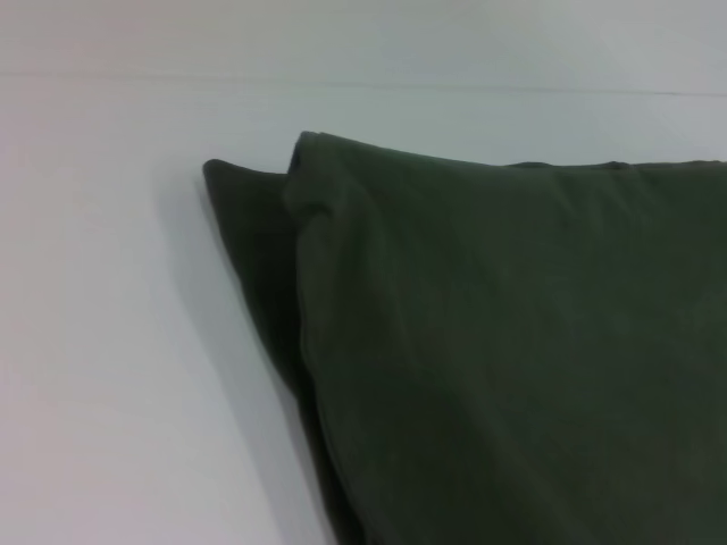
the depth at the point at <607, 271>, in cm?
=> 36.2
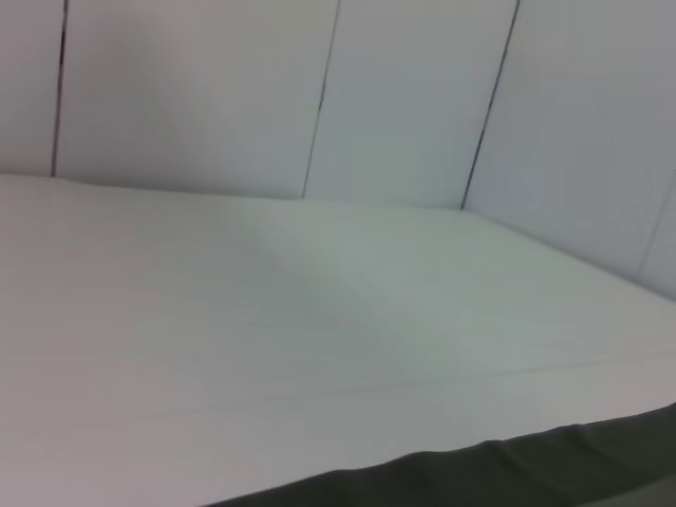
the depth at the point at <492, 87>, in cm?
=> 123.3
